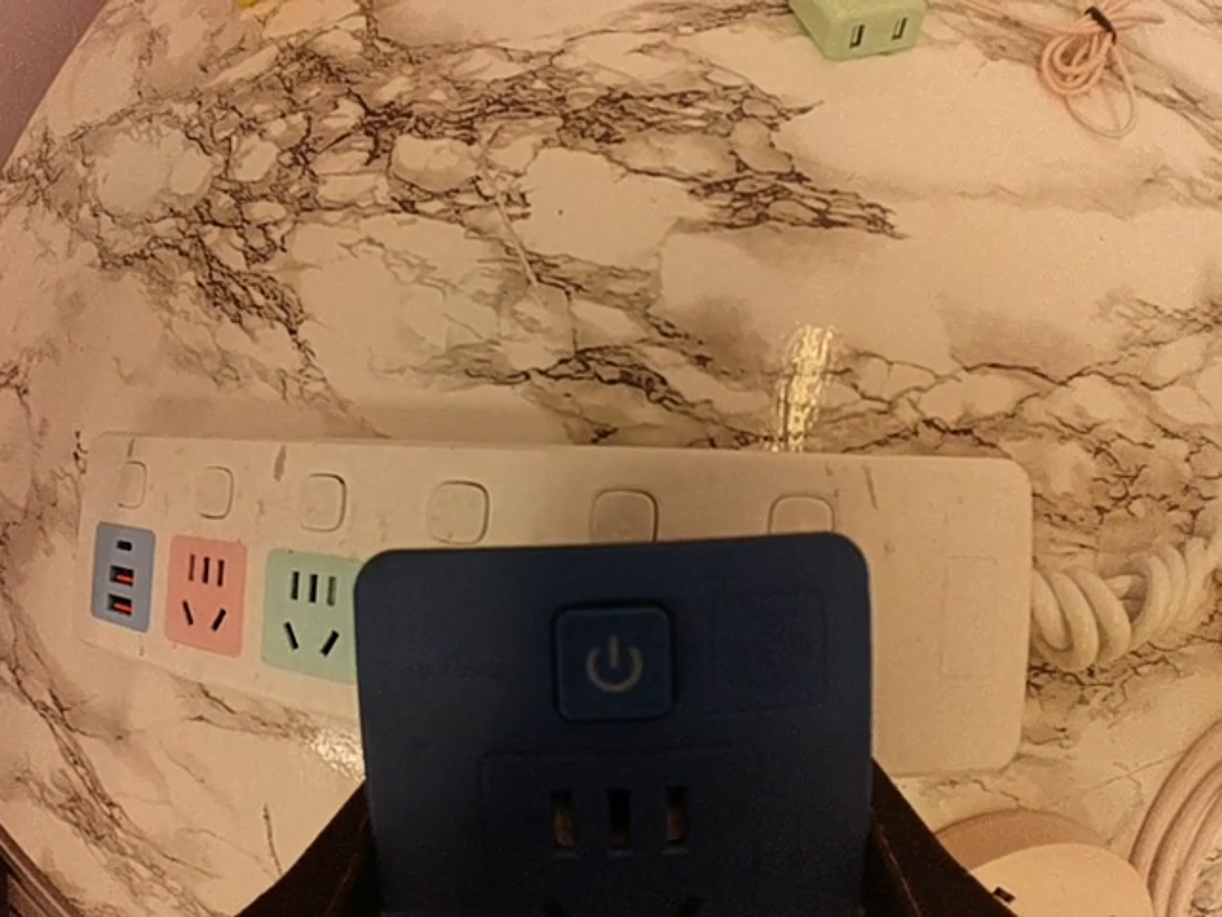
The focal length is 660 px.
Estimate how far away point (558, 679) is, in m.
0.067
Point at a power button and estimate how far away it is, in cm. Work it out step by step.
Pixel: (613, 650)
Edge pixels: (556, 664), (671, 664)
Size in pixels = 671 - 556 = 115 px
Real size ≈ 1.2 cm
Depth = focal length × real size / size in pixels = 660 × 1.2 / 115 = 6.9 cm
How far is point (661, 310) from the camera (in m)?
0.195
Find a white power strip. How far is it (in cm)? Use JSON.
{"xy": [256, 533], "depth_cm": 17.2}
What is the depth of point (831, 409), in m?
0.180
